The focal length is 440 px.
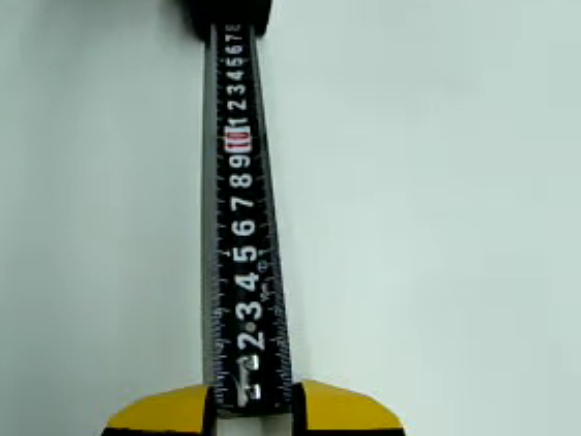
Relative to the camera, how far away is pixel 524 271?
0.165 m

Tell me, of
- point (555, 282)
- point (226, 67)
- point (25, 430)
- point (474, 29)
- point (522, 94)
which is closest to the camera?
point (25, 430)

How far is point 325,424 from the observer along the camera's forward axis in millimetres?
88

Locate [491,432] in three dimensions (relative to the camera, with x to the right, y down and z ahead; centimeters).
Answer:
(7.3, 7.9, 13.3)

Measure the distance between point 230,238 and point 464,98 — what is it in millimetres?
147

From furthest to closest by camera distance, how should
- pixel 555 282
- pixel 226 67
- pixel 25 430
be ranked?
pixel 226 67 > pixel 555 282 > pixel 25 430

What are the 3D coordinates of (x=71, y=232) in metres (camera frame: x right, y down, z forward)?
(-0.088, 0.008, 0.162)

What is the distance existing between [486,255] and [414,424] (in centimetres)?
7.5

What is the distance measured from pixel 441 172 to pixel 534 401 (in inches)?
4.20

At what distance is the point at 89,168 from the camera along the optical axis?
0.178 metres

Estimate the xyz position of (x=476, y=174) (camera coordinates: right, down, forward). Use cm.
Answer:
(8.6, -1.8, 18.9)

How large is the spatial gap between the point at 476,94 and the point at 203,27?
15.3 cm

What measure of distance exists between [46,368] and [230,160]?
0.107m

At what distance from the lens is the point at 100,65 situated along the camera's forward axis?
0.700 feet

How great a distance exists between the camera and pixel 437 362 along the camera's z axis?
0.146 m

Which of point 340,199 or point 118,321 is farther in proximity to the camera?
point 340,199

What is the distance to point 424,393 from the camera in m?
0.140

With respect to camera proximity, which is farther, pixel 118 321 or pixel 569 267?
pixel 569 267

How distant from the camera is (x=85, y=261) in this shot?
0.157m

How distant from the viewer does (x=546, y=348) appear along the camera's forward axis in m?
0.149

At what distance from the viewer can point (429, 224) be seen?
174mm

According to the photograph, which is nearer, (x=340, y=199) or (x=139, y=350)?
(x=139, y=350)

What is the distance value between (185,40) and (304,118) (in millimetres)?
89
